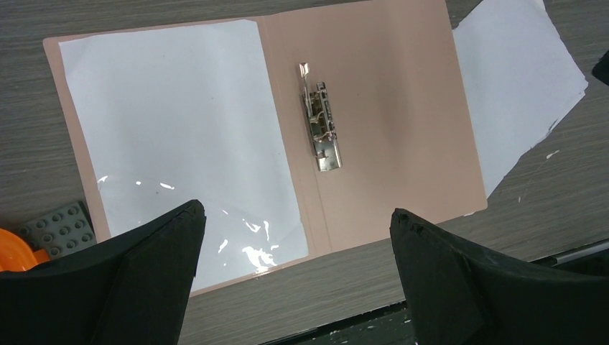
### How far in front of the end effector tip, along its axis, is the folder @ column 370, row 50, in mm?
302 mm more.

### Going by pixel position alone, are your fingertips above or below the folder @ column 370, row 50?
The fingertips appear below the folder @ column 370, row 50 in the picture.

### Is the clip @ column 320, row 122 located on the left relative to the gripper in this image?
No.

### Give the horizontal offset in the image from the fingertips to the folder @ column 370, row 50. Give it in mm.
It comes to 92 mm to the right.

